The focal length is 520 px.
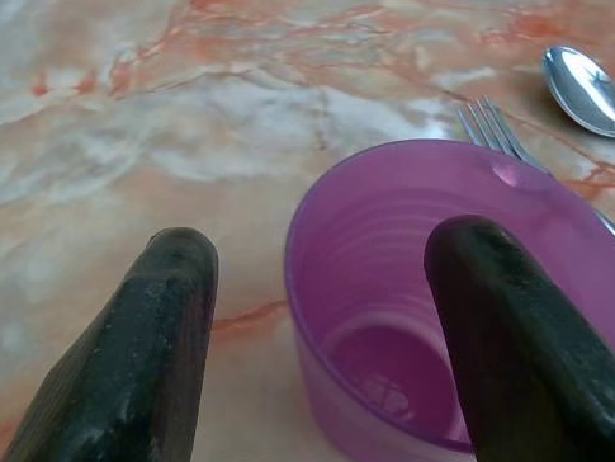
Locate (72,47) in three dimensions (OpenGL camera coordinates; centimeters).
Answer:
(-13.3, 10.4, -28.3)

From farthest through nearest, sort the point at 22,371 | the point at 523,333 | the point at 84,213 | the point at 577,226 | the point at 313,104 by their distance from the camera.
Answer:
1. the point at 313,104
2. the point at 84,213
3. the point at 22,371
4. the point at 577,226
5. the point at 523,333

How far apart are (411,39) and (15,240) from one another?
0.24 metres

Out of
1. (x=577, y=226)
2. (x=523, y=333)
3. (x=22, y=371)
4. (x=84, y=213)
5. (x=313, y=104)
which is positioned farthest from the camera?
(x=313, y=104)

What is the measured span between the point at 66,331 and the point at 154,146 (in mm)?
96

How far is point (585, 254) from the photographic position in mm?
124

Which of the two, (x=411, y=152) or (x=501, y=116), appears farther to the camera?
(x=501, y=116)

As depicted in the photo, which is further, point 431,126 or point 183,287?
point 431,126

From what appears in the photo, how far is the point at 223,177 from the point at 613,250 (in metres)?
0.16

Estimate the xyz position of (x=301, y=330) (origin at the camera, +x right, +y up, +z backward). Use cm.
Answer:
(-0.1, -2.2, -11.3)

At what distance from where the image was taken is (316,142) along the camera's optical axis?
0.25 m

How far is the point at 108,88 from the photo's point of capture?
0.26m

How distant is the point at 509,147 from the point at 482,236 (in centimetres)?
17.5

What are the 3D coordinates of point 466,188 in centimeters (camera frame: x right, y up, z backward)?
(4.1, 1.1, -13.5)

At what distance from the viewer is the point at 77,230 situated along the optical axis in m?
0.21

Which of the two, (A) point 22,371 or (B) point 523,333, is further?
(A) point 22,371

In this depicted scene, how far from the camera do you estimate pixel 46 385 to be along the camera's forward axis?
62 mm

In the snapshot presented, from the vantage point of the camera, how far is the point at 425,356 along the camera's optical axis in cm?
18.6

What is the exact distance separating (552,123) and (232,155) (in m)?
0.17

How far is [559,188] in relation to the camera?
12.6 cm

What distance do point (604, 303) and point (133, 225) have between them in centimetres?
17.2

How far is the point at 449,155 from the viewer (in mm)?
132

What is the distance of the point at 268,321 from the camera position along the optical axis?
0.628 feet
